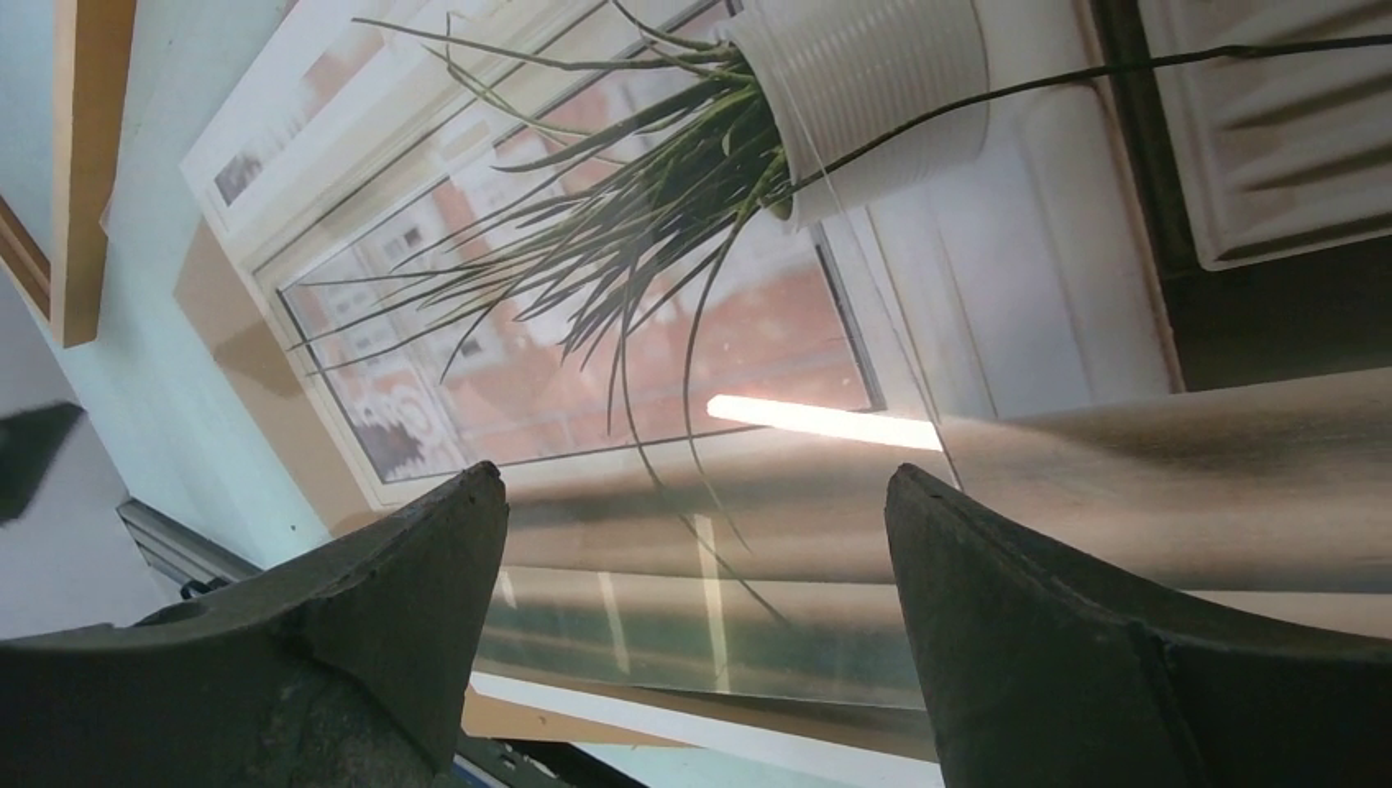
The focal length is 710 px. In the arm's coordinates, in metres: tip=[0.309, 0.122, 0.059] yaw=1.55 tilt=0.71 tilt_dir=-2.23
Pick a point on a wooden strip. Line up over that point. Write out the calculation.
Wooden strip: pixel (84, 123)
Going straight down, the gripper lands at: (791, 393)
Gap right in the image ≈ -0.368 m
Gap up in the image ≈ 0.039 m
Image right, in the arm's axes = (cos(yaw), sin(yaw)) = (cos(1.55), sin(1.55)) = (0.021, 1.000)
Image up, in the arm's axes = (-sin(yaw), cos(yaw)) = (-1.000, 0.021)
Move = gap right × image right + gap up × image up = -0.368 × (0.021, 1.000) + 0.039 × (-1.000, 0.021) = (-0.047, -0.367) m
New position = tip + move = (0.309, 0.122) + (-0.047, -0.367) = (0.262, -0.245) m
Distance to move = √((-0.047)² + (-0.367)²) = 0.370 m
Lined up to begin with (within 0.02 m)? 0.370 ≥ 0.02, so no
